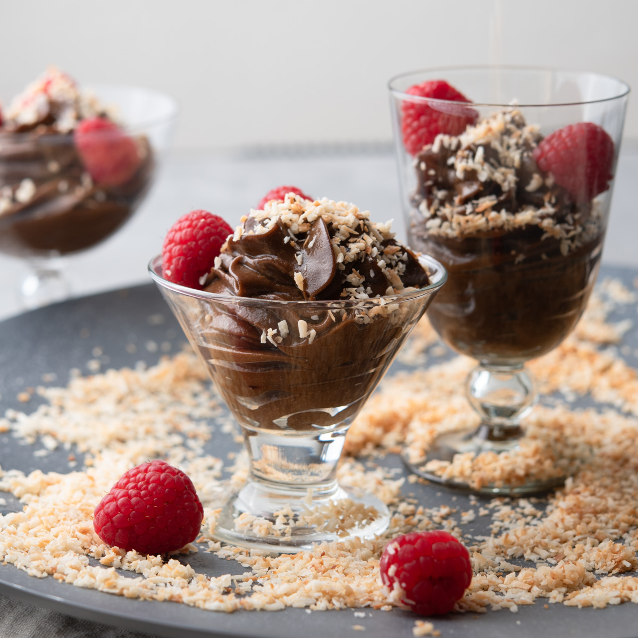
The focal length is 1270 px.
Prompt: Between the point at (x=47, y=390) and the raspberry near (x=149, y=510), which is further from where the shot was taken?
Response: The point at (x=47, y=390)

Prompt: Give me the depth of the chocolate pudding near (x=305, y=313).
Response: About 31 centimetres

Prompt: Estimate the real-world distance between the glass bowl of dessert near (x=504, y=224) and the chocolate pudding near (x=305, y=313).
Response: About 7 centimetres

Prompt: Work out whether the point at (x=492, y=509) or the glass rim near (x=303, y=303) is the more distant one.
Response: The point at (x=492, y=509)

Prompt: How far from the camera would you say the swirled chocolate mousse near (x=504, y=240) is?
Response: About 35 centimetres

